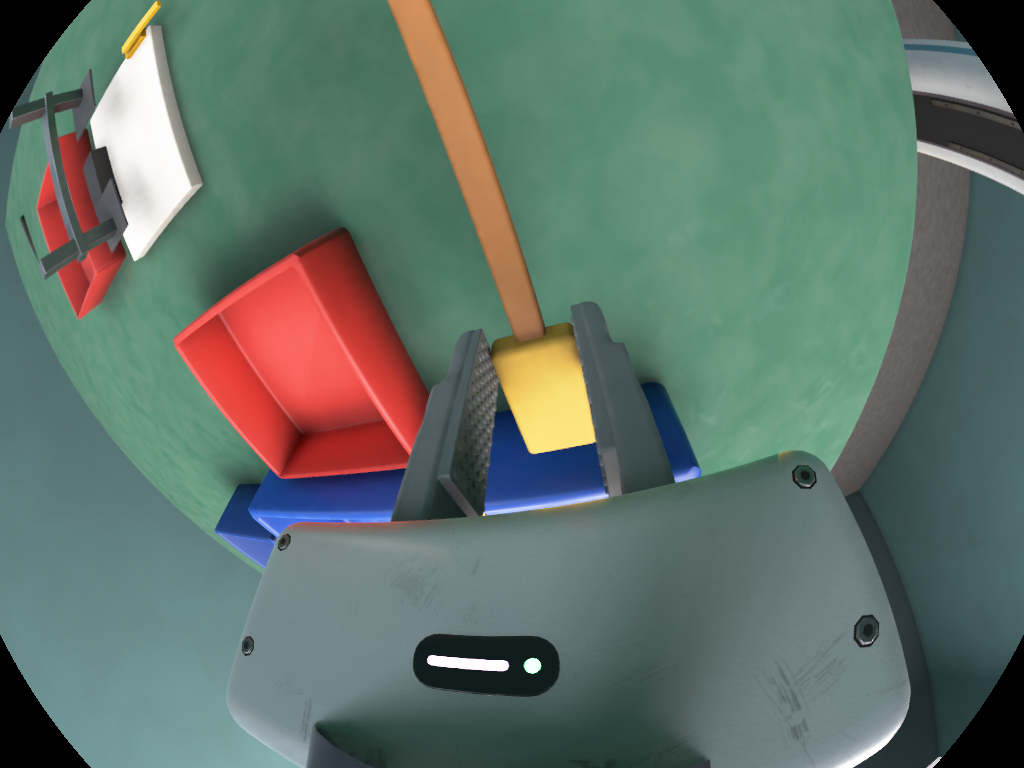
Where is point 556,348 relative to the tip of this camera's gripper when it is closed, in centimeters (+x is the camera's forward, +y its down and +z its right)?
(-1.9, 1.2, 0.8)

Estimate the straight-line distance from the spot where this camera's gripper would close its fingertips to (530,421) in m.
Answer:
0.042

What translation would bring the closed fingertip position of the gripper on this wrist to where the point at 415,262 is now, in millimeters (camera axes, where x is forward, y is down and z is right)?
(56, -51, -69)

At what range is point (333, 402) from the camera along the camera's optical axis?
269mm

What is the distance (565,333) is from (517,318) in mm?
18

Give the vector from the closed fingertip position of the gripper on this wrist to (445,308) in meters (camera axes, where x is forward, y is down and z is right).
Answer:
(0.076, -0.025, -0.052)

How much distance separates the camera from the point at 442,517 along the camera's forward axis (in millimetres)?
75

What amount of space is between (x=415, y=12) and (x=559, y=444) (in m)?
0.179

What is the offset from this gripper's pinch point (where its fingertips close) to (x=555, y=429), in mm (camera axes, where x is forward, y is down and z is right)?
(7, 45, 11)

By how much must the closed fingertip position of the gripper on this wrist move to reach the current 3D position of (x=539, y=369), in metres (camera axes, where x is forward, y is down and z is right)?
(-0.013, 0.020, 0.002)

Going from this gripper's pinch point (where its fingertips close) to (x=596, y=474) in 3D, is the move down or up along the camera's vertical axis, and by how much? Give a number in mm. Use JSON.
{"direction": "down", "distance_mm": 79}

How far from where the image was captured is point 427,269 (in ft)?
0.666

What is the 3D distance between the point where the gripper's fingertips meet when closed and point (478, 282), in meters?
0.080

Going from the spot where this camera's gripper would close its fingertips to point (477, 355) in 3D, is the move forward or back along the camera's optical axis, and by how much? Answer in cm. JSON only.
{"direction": "back", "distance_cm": 2.6}

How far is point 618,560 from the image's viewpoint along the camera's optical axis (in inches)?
1.50

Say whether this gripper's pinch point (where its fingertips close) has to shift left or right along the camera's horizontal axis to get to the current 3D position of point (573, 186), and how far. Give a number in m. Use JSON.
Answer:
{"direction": "right", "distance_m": 0.026}

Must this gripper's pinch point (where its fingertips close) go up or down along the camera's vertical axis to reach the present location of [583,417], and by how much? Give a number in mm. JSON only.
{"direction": "down", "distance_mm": 39}

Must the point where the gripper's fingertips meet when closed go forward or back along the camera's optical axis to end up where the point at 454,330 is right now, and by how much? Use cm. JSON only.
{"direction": "forward", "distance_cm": 8.6}

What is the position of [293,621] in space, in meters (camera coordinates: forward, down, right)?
(0.041, 0.041, -0.038)
